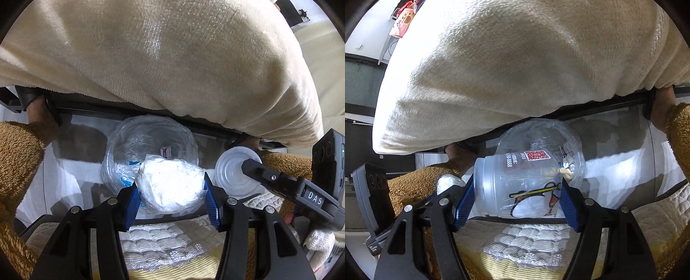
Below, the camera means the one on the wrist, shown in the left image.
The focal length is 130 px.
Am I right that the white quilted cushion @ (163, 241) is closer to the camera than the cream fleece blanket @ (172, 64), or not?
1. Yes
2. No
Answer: 2. No
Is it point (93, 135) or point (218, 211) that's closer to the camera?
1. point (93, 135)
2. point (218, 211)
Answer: 2. point (218, 211)
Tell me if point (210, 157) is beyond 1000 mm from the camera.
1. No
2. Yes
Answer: 1. No
